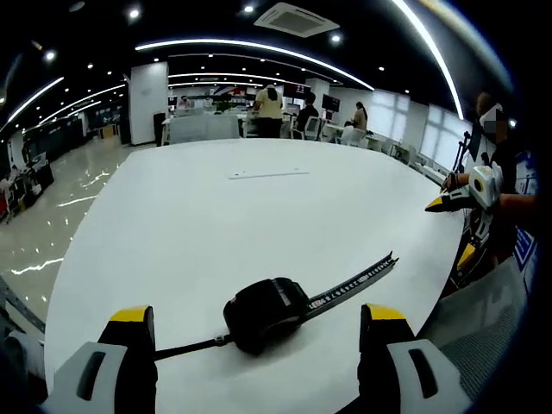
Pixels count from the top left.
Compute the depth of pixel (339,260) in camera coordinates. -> about 29.6 cm
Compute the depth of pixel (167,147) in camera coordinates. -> about 81.2 cm
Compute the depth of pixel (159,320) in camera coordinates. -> about 17.8 cm
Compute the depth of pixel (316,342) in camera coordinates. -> about 18.0 cm
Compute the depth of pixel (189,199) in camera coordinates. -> about 41.1 cm
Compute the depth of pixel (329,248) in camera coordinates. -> about 31.7 cm
